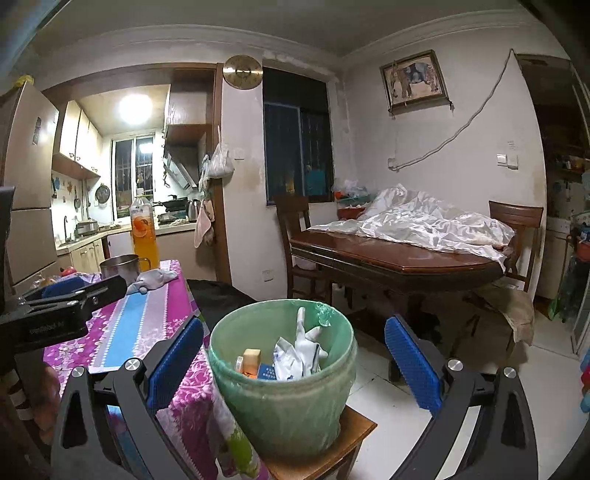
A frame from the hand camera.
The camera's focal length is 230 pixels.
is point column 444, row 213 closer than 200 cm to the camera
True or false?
true
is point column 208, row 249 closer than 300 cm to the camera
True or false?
true
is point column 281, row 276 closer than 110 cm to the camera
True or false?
false
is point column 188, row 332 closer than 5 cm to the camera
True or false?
false
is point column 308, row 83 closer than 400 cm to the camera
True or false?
true
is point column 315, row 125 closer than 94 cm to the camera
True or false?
false
